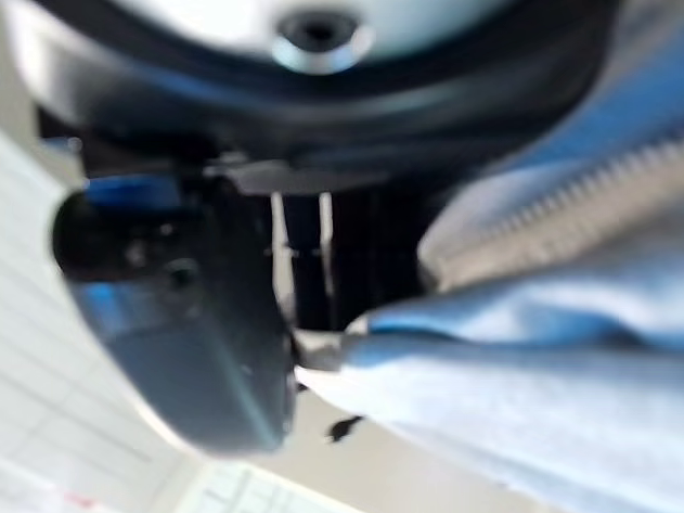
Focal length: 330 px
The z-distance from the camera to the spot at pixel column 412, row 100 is 55 mm.
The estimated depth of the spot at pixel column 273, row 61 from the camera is 51 mm.
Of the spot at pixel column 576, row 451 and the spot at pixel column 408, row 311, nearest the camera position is the spot at pixel column 576, row 451.
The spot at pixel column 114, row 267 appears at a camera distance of 53 mm.
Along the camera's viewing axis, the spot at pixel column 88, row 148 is 55 mm out.
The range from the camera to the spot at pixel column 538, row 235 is 67 mm.
